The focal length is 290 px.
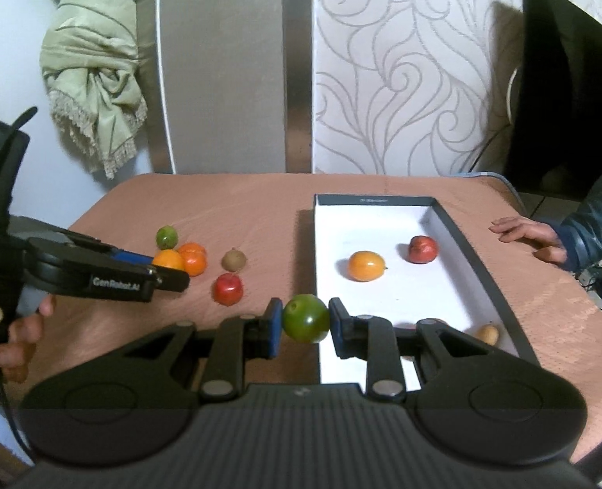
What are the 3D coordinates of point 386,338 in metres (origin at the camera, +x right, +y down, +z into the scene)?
(0.025, 0.028, 0.081)

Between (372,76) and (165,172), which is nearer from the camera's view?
(372,76)

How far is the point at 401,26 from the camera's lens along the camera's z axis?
461mm

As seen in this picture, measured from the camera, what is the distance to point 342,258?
13.13 inches

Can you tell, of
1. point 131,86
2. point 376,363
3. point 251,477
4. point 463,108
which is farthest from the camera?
point 463,108

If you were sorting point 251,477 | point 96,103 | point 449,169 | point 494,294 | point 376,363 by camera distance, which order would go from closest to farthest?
1. point 251,477
2. point 376,363
3. point 494,294
4. point 96,103
5. point 449,169

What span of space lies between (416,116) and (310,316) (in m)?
0.61

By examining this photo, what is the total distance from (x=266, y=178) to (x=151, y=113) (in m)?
0.33

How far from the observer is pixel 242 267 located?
318 mm

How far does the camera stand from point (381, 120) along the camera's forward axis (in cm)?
59.5

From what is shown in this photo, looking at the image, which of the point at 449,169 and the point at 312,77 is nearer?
the point at 312,77

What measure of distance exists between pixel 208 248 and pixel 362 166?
450 mm

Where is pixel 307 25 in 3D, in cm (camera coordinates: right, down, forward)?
(1.1, -41.9, 44.0)

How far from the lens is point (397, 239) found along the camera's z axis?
1.200 ft

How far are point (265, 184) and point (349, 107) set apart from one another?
0.879 ft

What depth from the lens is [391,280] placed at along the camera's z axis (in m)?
0.30

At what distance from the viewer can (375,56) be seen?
51.0 centimetres

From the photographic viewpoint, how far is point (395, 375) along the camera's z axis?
6.2cm

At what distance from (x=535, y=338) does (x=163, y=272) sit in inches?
14.04

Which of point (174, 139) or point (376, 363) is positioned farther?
point (174, 139)

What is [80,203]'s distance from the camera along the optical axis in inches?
22.96

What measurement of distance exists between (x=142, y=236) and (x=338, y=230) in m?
0.28

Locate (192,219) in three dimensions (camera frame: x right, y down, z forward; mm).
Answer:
(-163, -37, 415)
